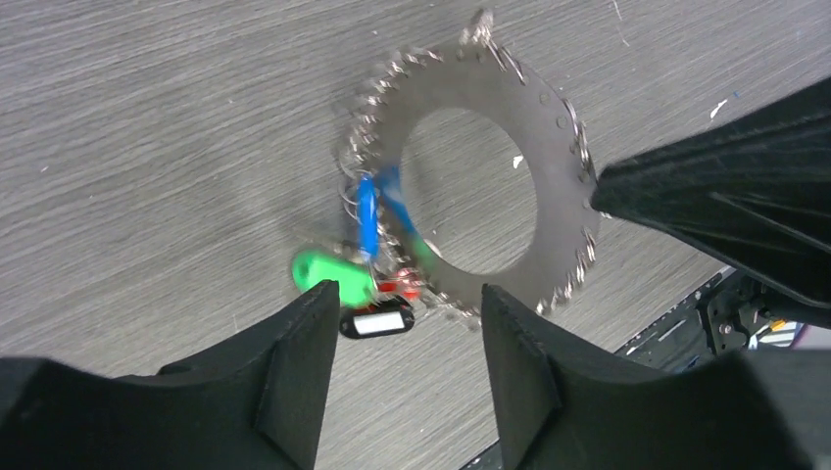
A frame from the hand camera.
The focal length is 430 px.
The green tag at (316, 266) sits ten inches from the camera.
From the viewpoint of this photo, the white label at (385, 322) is ten inches away.
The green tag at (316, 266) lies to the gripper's left.
